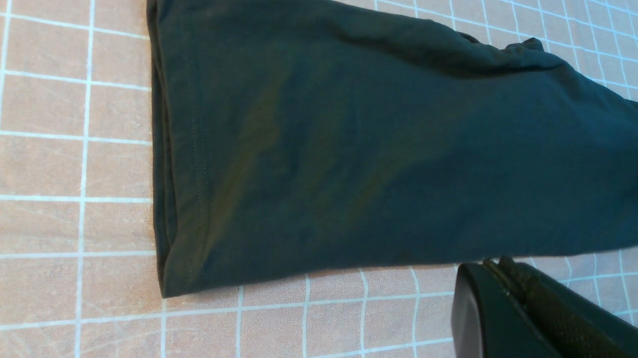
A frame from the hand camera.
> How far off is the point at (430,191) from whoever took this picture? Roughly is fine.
16 inches
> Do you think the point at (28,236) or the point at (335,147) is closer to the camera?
The point at (28,236)
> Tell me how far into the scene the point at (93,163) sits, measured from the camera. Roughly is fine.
12 inches
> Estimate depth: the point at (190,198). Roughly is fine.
12 inches
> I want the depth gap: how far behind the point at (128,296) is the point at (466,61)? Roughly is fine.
6 inches
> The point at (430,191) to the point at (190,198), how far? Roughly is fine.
8 inches
